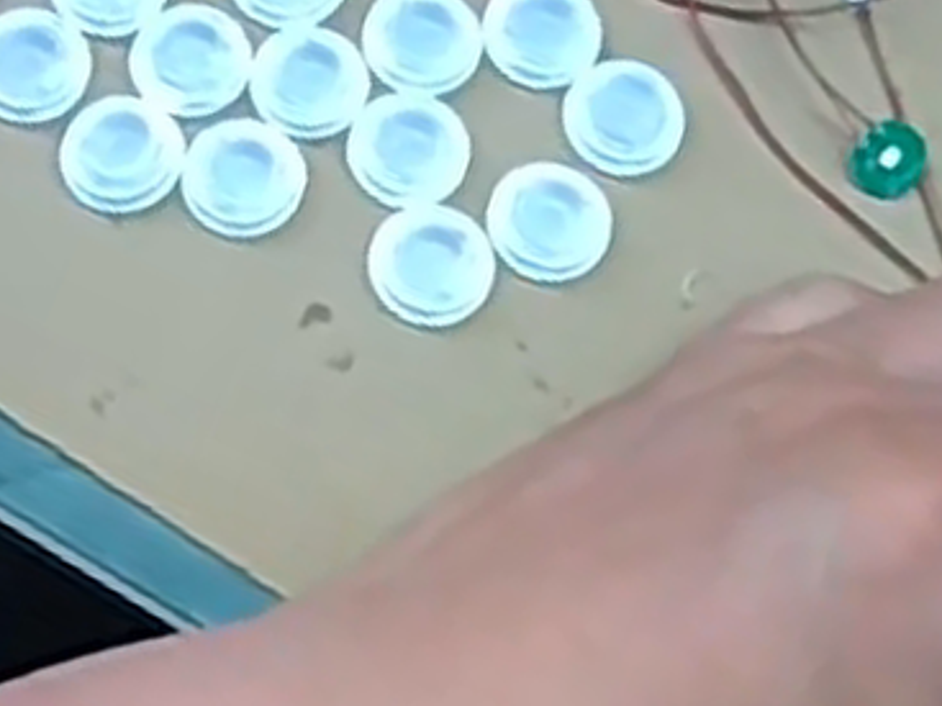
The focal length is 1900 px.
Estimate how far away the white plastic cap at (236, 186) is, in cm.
35.7
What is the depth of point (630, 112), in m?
0.363
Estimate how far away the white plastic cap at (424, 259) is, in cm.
35.2
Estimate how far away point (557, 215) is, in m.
0.355
